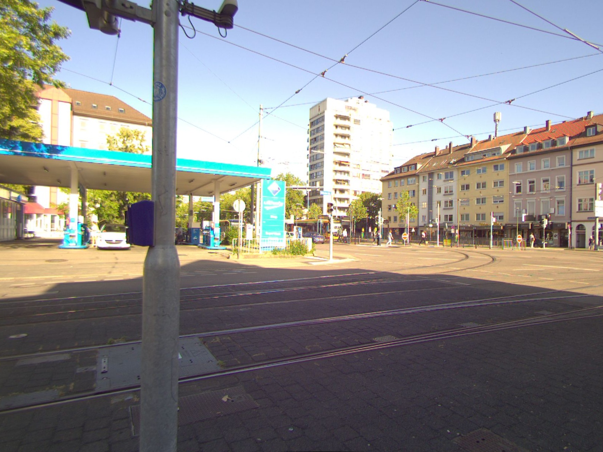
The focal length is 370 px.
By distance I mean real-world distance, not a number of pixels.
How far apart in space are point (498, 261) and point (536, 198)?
5011 centimetres

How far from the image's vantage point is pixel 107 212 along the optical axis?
46020mm

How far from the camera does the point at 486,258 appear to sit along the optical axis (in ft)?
59.3

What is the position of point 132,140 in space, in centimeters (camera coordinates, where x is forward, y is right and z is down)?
(5899, -2590, -1260)

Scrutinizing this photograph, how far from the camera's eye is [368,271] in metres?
11.8

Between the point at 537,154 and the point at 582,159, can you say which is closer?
the point at 582,159

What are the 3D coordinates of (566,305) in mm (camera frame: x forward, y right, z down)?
(6688, 4984, 1445)

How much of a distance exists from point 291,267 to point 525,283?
7.84 meters

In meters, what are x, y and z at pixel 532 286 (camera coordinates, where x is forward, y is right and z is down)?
(8.89, 5.74, 1.46)

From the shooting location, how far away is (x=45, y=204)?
4999cm

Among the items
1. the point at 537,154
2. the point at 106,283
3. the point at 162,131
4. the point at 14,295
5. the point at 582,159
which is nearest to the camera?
the point at 162,131

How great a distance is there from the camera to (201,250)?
2216cm

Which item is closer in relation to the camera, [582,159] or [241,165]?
[241,165]

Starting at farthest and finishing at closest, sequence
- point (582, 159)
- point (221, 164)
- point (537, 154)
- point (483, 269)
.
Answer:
1. point (537, 154)
2. point (582, 159)
3. point (221, 164)
4. point (483, 269)

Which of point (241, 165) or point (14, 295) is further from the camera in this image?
point (241, 165)

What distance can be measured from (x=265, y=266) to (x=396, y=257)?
7.92 meters

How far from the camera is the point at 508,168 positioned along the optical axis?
201ft

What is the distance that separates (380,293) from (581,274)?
848 cm

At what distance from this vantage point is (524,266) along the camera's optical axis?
14.0m

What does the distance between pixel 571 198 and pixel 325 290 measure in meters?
59.3

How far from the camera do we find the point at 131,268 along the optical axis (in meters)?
13.7

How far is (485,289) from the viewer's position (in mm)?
8450

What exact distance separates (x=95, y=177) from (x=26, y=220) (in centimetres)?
1715
